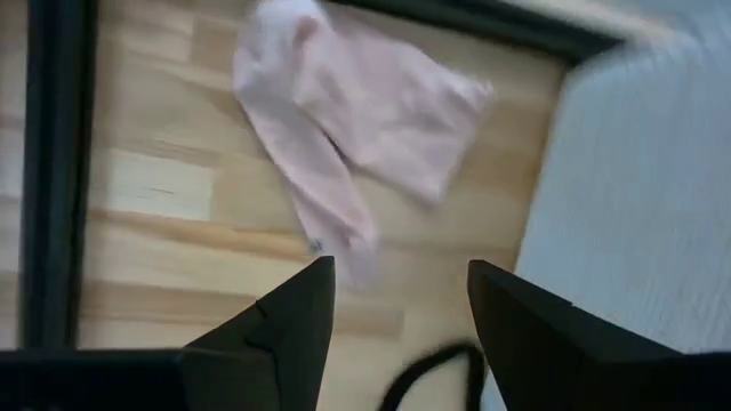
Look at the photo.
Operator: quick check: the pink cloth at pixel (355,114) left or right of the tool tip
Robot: left
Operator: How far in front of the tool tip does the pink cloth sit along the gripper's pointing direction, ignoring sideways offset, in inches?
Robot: ~5.3 in
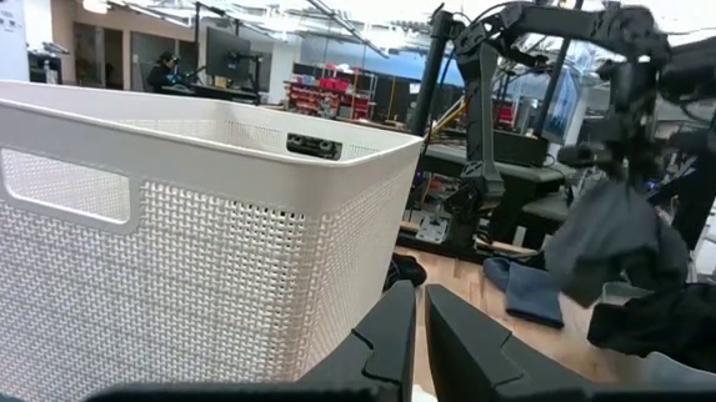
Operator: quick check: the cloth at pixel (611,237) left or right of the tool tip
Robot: right
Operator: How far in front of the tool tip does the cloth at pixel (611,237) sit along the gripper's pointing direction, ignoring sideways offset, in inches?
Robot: ~13.5 in
